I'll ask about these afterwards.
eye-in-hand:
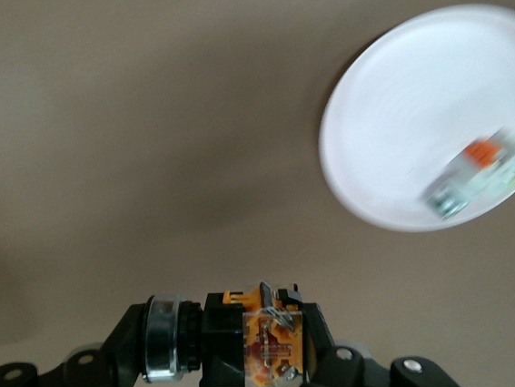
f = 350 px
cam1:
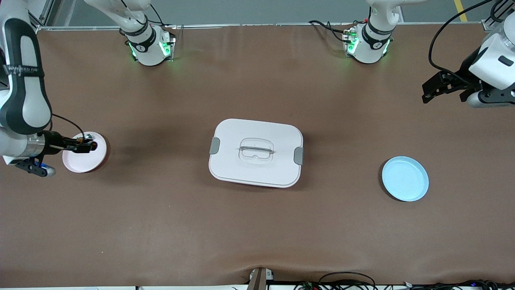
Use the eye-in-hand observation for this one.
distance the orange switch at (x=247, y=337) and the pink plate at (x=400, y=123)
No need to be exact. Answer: 235 mm.
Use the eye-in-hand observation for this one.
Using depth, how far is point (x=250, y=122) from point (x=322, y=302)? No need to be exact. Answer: 227 mm.
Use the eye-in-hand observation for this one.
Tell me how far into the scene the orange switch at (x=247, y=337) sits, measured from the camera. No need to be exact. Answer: 142 mm.
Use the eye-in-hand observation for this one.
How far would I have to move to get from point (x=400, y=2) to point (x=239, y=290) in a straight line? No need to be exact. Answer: 319 mm.
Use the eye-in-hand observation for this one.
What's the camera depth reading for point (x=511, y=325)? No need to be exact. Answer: 412 mm.
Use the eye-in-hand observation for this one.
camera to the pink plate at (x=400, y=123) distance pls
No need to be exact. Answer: 302 mm.
